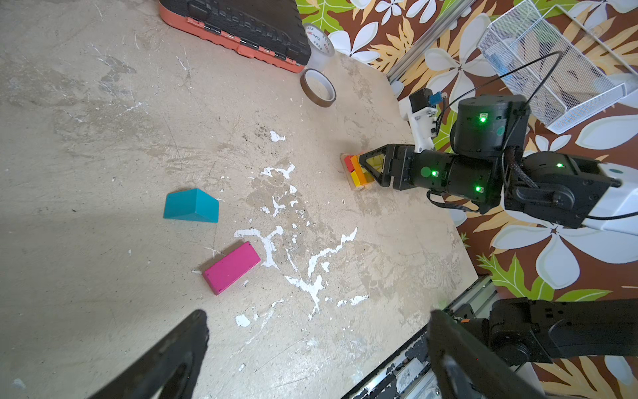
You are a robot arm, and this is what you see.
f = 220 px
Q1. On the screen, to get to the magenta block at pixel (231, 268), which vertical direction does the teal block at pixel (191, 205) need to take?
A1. down

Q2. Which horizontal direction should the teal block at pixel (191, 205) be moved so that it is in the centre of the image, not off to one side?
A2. right

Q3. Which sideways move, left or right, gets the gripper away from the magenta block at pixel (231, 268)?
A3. right

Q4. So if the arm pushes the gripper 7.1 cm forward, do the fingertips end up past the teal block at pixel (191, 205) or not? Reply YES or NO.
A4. NO.

